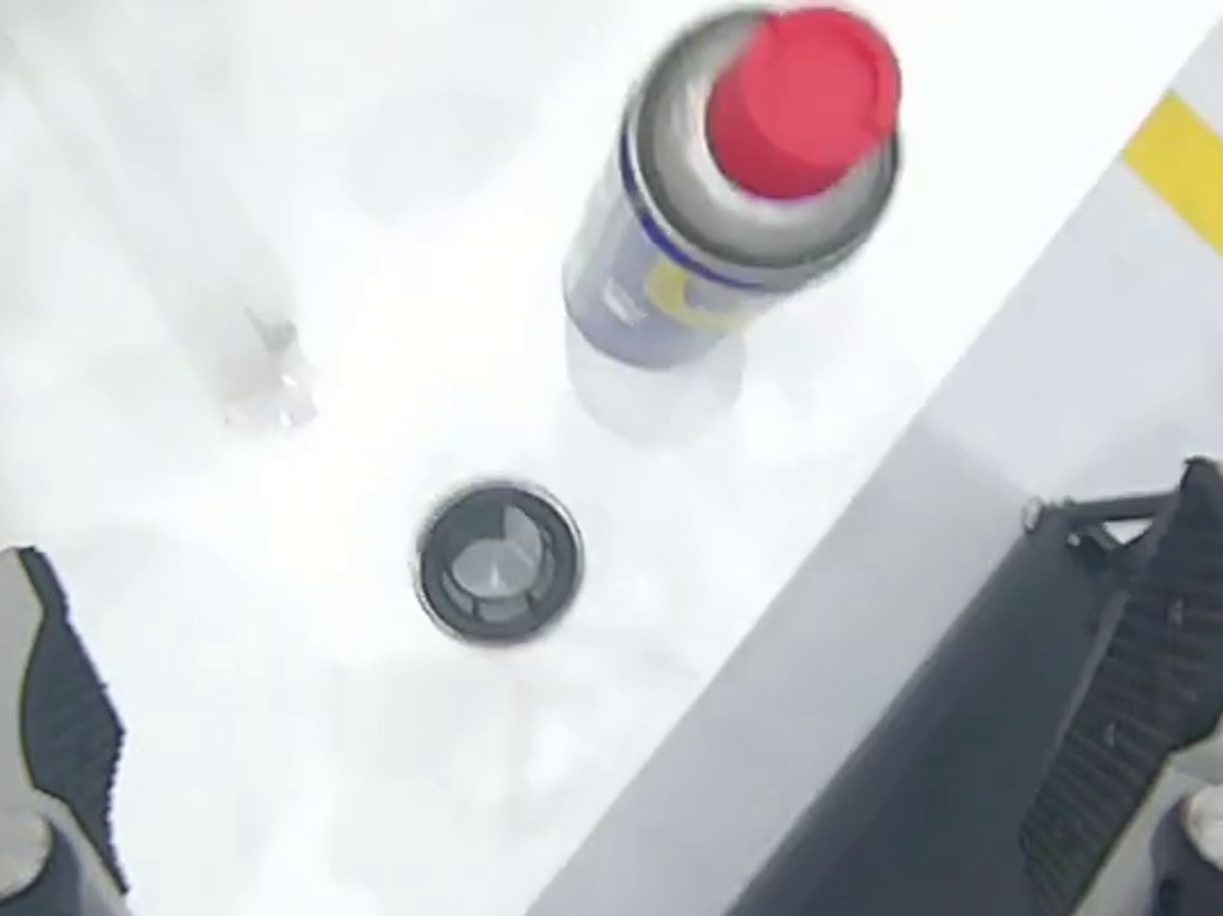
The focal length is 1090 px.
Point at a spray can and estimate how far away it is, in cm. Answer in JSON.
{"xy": [737, 192], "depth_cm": 23.5}
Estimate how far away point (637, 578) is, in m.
0.398
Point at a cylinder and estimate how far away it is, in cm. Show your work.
Pixel: (496, 564)
Edges: (417, 564), (580, 564)
Span in the image = 580 - 417 = 163 px
Real span ~ 5.5 cm
Distance from the camera = focal length * real span / span in the image = 1090 * 5.5 / 163 = 36.8 cm
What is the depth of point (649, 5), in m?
0.399
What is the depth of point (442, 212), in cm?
39.1
